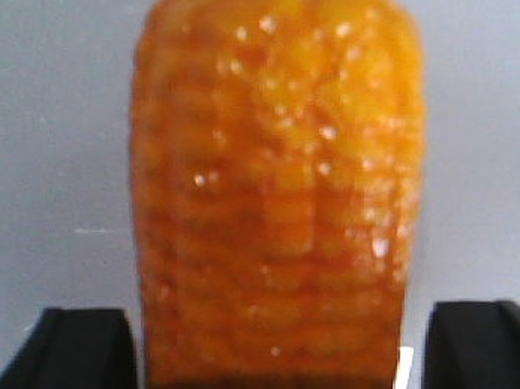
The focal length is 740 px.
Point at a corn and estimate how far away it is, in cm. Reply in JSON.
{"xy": [279, 109], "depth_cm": 9.4}
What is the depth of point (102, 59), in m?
0.137
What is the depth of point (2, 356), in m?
0.145
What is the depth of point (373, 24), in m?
0.097
